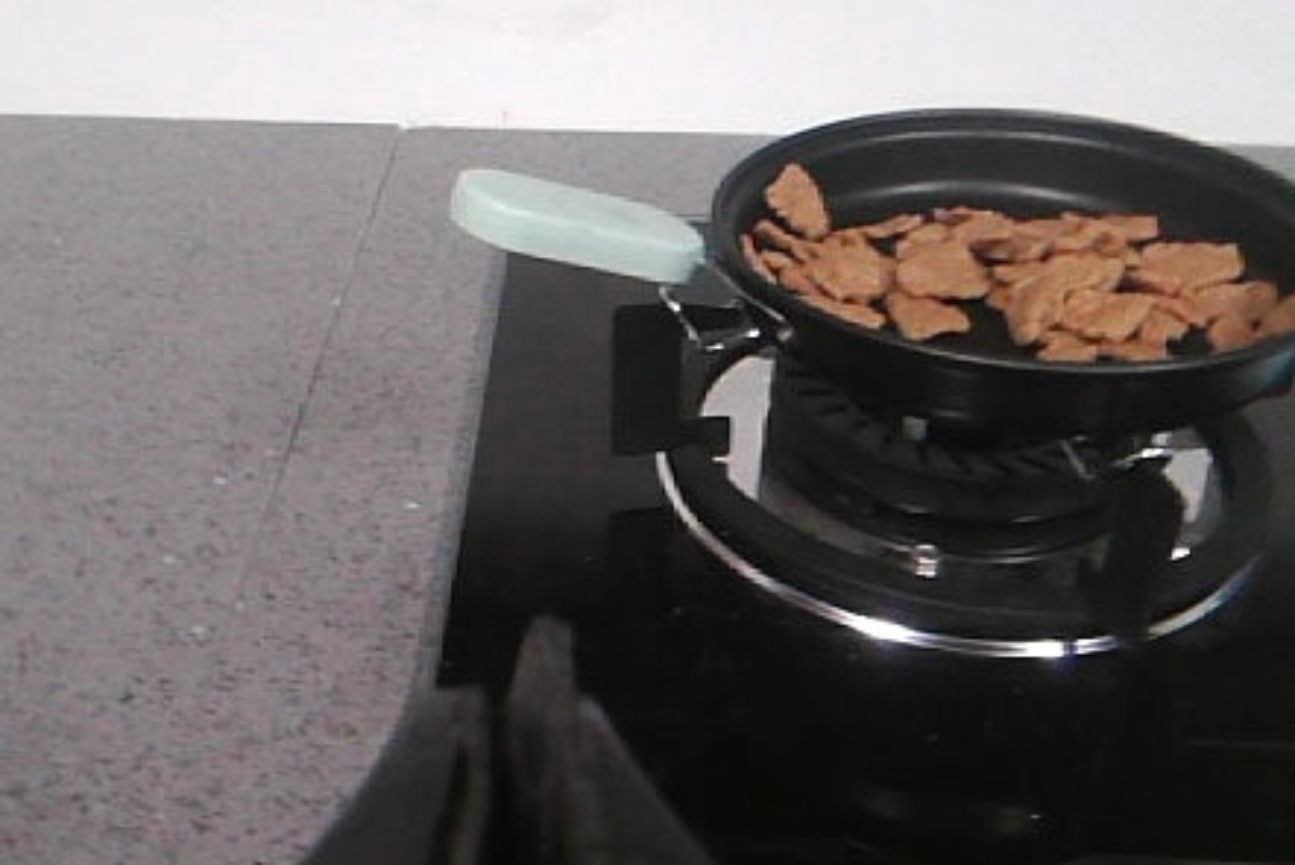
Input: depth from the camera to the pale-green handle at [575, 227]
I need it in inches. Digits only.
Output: 13.2
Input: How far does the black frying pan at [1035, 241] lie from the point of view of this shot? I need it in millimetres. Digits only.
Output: 400
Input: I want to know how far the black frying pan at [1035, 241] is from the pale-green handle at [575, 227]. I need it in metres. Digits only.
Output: 0.145
